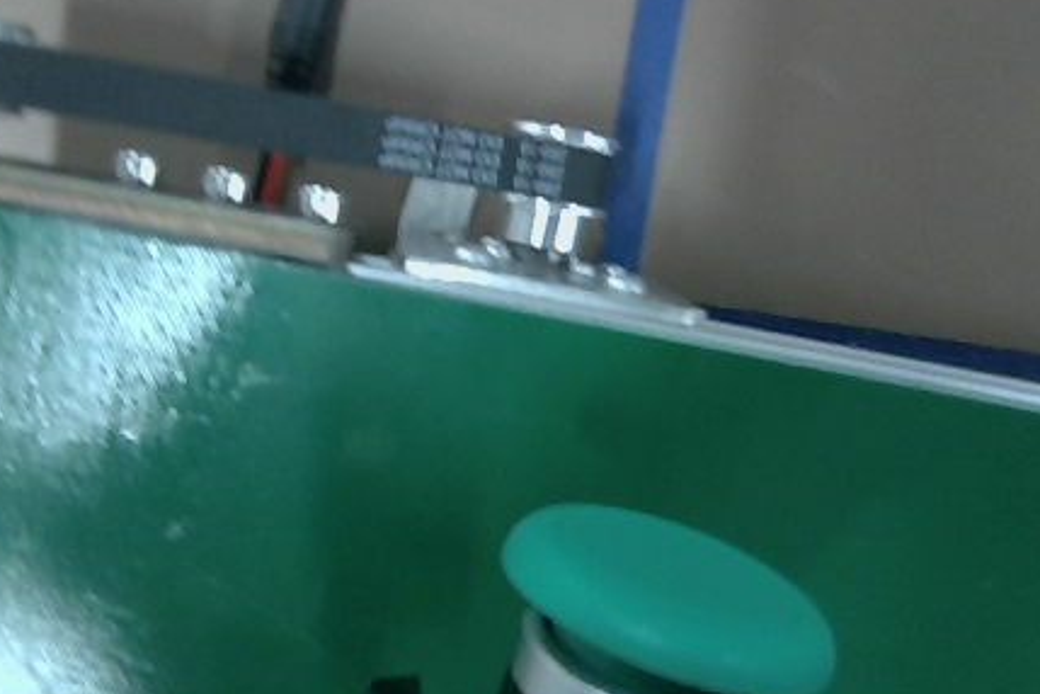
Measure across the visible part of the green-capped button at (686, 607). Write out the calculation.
Real size ≈ 4.1 cm
Endpoints: (510, 537), (832, 666)
Apparent size = √((832 − 510)² + (666 − 537)²) = 347 px
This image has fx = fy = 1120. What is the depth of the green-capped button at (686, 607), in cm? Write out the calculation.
Depth = focal length × real size ÷ apparent size = 1120 × 4.1 ÷ 347 = 13.2 cm
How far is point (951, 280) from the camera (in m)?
0.243
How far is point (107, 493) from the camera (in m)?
0.172
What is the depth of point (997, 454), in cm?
17.5
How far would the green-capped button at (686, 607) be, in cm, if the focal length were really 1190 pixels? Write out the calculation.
Depth = focal length × real size ÷ apparent size = 1190 × 4.1 ÷ 347 = 14.1 cm
